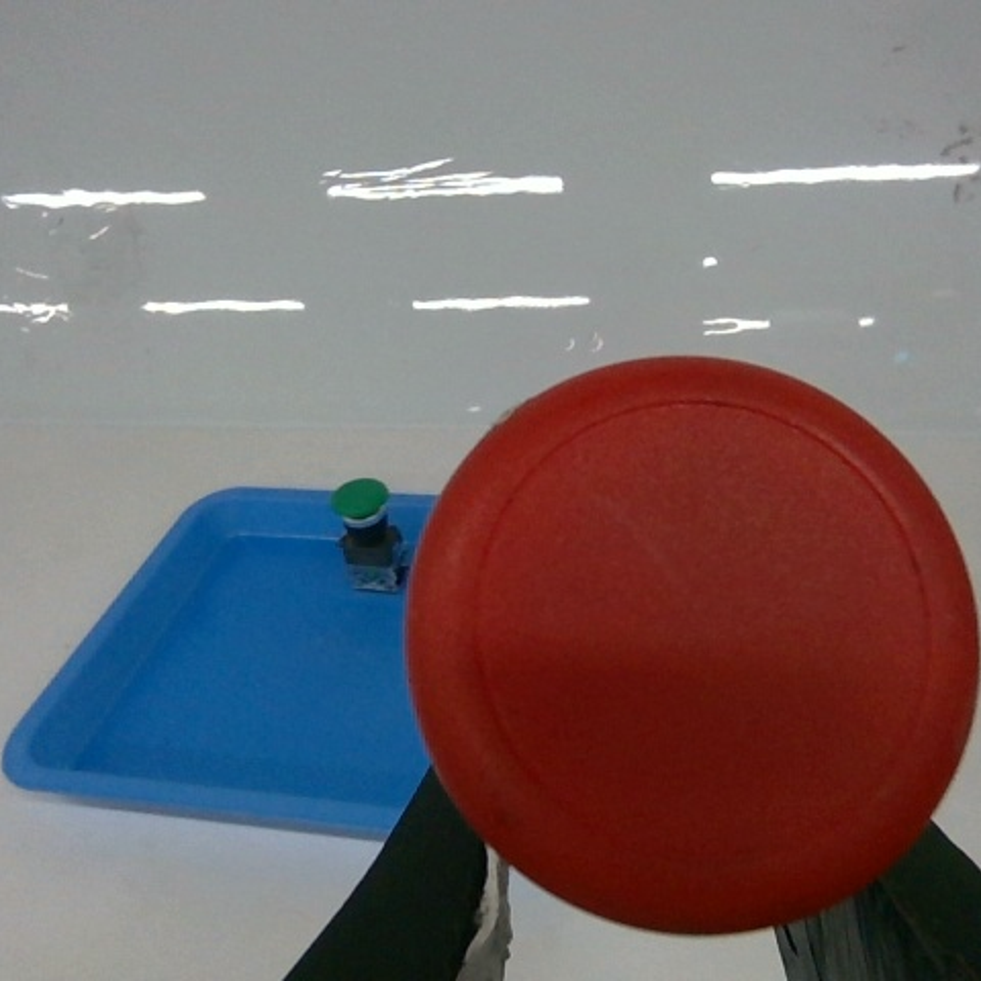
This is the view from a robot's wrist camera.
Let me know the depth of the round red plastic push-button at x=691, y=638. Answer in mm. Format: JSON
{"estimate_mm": 61}
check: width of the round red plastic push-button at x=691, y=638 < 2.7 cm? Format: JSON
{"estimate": false}
